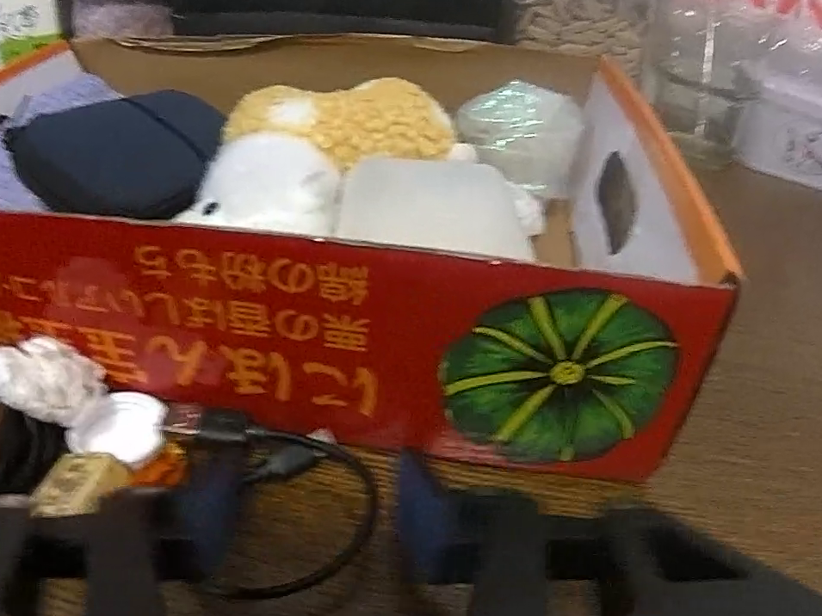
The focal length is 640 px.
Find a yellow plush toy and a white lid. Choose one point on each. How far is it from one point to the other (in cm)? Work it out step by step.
Yellow plush toy: pixel (392, 117), depth ~ 26.0 cm
White lid: pixel (124, 428), depth ~ 17.9 cm
Offset in the image plane ~ 14.5 cm
Depth offset = 26.0 - 17.9 = 8.1 cm
Total distance = sqrt(offset in the image plane**2 + depth offset**2) = sqrt(14.5**2 + 8.1**2) = 16.6 cm
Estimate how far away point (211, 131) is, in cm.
29.9
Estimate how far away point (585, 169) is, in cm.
29.0
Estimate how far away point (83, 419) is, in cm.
17.8
